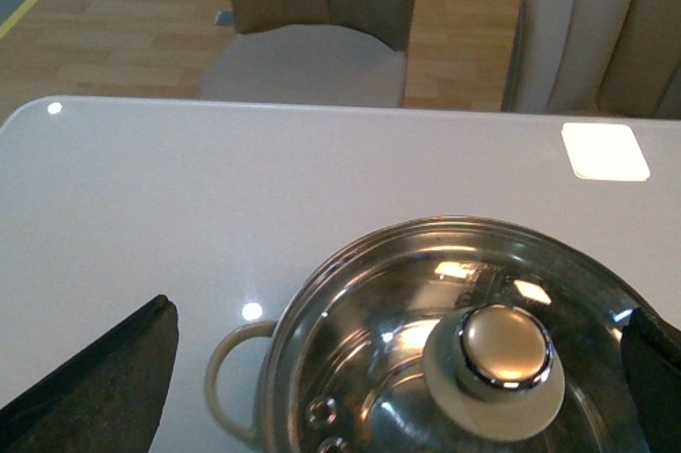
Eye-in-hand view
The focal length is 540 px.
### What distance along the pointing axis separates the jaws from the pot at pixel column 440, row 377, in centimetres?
10.9 centimetres

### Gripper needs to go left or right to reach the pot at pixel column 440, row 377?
right

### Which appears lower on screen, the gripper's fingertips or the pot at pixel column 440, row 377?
the pot at pixel column 440, row 377

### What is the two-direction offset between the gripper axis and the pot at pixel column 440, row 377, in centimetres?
right: 3.6 centimetres and down: 13.4 centimetres

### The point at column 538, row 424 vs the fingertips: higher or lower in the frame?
lower

